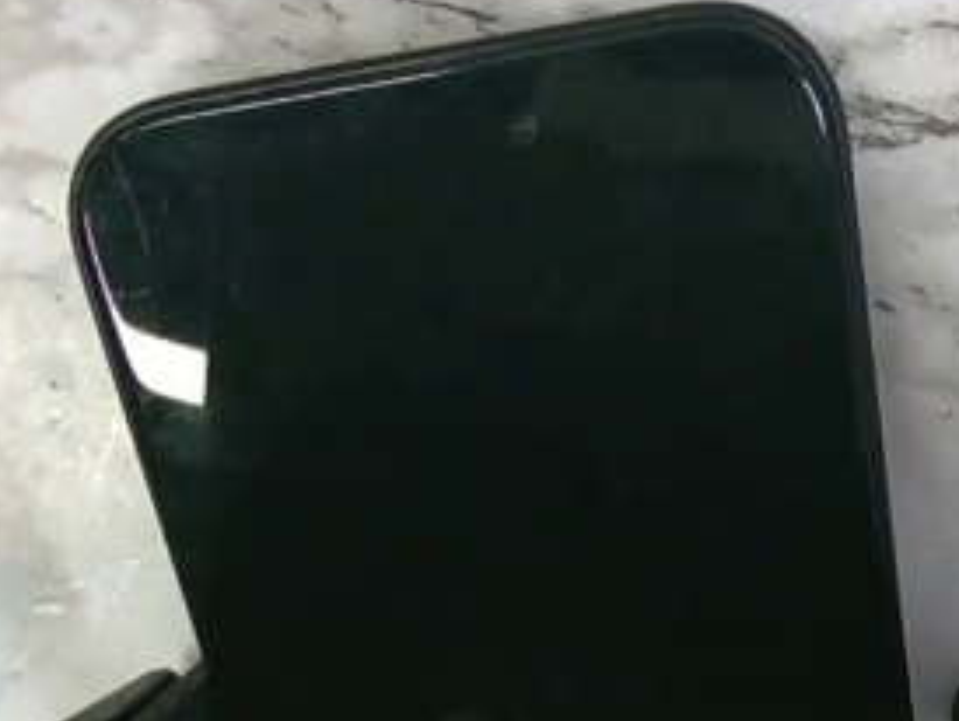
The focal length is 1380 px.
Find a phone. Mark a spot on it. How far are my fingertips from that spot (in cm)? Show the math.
Where the fingertips would meet: at (600, 698), depth ~ 14.9 cm
Phone: at (484, 330), depth ~ 12.8 cm
Forward = object depth - fingertip depth = 12.8 - 14.9 = -2.1 cm
Right of the fingertips ~ -1.0 cm
Down from the fingertips ~ -3.7 cm
Straight-line distance = sqrt(forward**2 + right**2 + down**2) = sqrt((-2.1)**2 + (-1.0)**2 + (-3.7)**2) = 4.4 cm
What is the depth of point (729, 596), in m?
0.137
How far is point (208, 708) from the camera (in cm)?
14.3
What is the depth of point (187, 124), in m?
0.122
